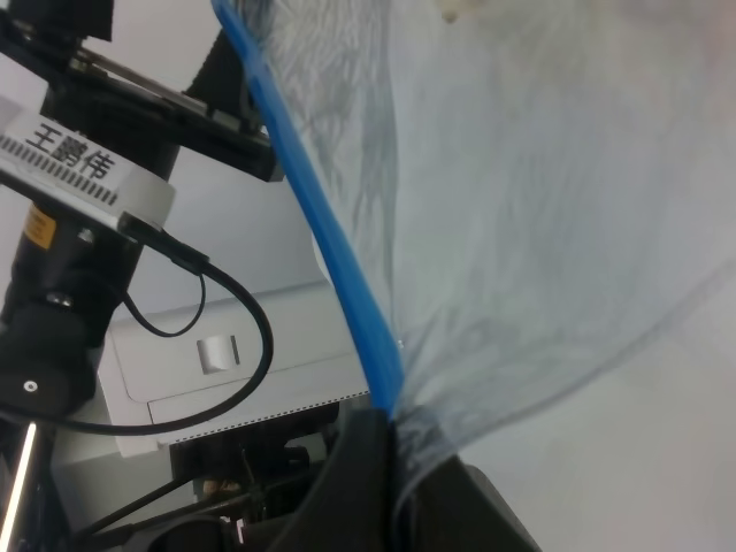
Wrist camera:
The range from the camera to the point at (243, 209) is 30.0 inches.
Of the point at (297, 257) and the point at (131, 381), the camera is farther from the point at (131, 381).
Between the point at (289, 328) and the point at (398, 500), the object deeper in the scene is the point at (289, 328).
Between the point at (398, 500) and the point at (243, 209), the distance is 27.2 inches.
